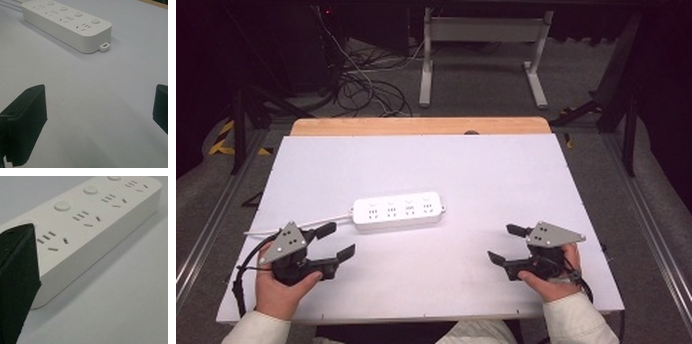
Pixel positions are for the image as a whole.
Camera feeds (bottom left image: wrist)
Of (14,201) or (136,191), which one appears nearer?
(136,191)

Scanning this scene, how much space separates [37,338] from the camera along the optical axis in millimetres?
183

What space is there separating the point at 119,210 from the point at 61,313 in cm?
11.5

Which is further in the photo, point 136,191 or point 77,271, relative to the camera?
point 136,191

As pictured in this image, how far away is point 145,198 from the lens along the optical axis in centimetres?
27.3

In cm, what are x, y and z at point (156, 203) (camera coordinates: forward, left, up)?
(29.8, -8.2, 6.4)

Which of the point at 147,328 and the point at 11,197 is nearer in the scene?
the point at 147,328

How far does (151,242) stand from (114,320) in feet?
0.350

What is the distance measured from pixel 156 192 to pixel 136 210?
43 millimetres

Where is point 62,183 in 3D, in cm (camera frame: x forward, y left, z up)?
(35.4, 2.8, 10.0)

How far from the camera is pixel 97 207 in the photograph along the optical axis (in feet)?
0.839

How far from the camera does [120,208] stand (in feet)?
0.840

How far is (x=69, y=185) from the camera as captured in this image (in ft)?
1.159

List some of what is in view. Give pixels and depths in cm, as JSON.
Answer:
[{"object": "strip", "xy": [80, 221], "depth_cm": 23.8}]

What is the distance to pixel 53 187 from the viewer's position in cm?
34.5

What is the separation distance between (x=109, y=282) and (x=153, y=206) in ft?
0.393

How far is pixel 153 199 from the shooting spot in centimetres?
28.8

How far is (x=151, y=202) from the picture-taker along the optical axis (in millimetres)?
286
